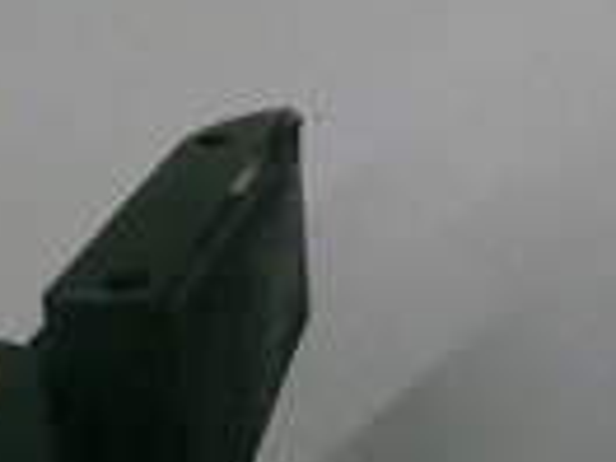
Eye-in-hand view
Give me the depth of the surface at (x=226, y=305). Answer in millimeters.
79 millimeters
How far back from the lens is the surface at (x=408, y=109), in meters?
0.144 meters
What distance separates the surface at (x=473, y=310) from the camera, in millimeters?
126 millimeters
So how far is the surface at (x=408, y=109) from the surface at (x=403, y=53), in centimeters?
1.1 centimeters
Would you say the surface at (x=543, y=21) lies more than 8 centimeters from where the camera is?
yes
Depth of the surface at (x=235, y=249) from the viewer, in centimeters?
8.1 centimeters
